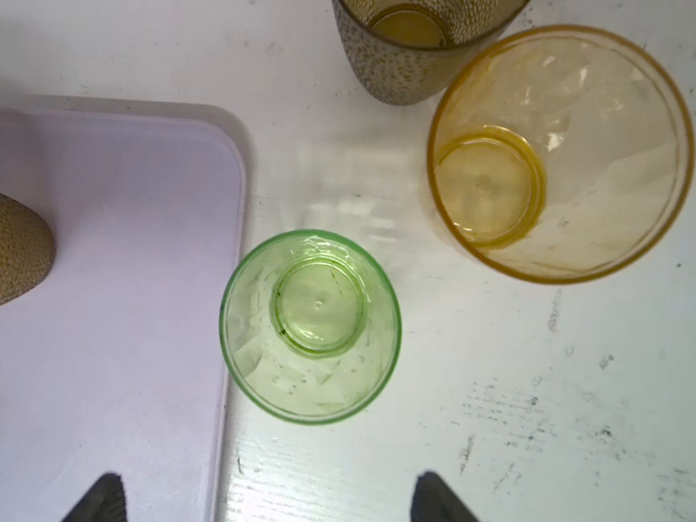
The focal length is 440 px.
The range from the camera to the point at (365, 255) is 18 centimetres.
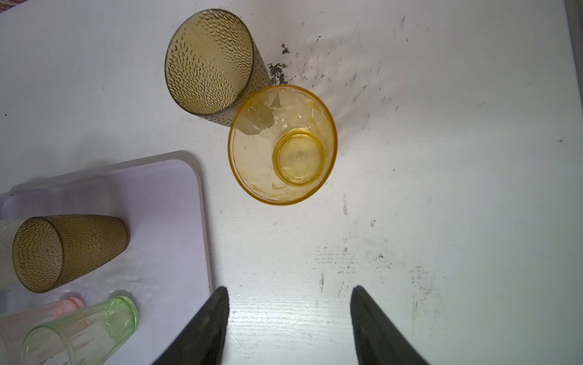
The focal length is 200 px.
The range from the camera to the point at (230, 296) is 25 centimetres.
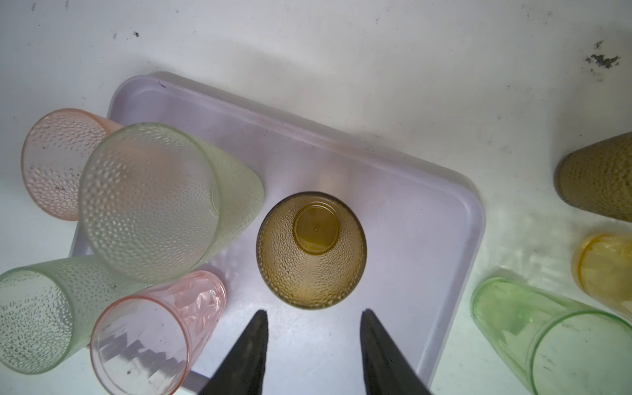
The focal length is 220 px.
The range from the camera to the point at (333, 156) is 22 centimetres.
